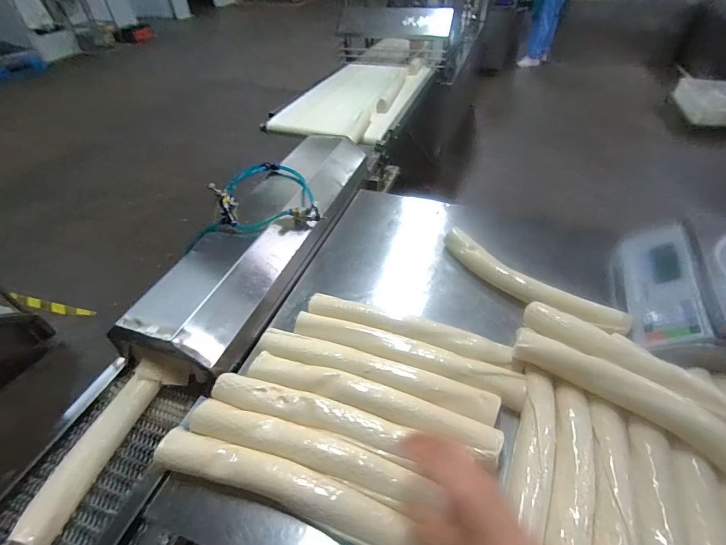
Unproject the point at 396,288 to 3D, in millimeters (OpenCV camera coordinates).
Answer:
(67, 32, 739)

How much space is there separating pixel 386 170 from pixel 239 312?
2.427 ft

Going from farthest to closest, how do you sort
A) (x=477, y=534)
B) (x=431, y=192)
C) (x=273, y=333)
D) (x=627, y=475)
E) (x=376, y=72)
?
(x=431, y=192) → (x=376, y=72) → (x=273, y=333) → (x=627, y=475) → (x=477, y=534)

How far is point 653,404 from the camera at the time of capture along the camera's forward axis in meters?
0.495

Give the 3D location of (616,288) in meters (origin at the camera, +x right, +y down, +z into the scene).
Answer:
(0.496, 0.031, 0.722)

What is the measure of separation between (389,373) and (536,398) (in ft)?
0.689

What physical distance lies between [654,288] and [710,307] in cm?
9.0

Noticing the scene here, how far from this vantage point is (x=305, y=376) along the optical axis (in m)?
0.539

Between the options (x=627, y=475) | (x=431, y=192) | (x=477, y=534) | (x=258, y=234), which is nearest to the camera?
(x=477, y=534)

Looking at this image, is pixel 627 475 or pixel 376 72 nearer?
pixel 627 475

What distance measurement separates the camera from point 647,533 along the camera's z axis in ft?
1.345

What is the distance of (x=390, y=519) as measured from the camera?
16.81 inches

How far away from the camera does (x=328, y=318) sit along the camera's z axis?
64.1 centimetres

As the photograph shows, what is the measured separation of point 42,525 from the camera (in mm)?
441

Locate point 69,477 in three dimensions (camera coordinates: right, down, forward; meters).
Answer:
(-0.374, 0.260, 0.470)

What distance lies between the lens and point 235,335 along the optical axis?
59.6 centimetres

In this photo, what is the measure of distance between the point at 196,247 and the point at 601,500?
0.701 m

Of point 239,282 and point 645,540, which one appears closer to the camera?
point 645,540

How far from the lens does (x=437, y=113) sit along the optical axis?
188.2cm

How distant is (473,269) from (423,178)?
4.474 ft

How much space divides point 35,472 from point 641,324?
0.939m

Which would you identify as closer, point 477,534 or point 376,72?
point 477,534

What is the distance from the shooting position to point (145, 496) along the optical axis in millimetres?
466
